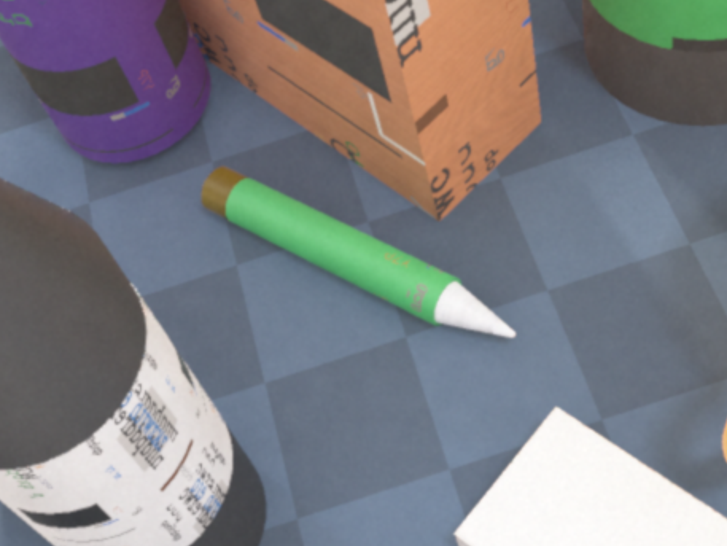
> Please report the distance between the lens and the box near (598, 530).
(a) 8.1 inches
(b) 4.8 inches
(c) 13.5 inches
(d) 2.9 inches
(c) 13.5 inches
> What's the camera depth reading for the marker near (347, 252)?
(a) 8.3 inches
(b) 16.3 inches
(b) 16.3 inches
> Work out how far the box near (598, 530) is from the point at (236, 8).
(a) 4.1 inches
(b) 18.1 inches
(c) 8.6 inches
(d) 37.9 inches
(c) 8.6 inches
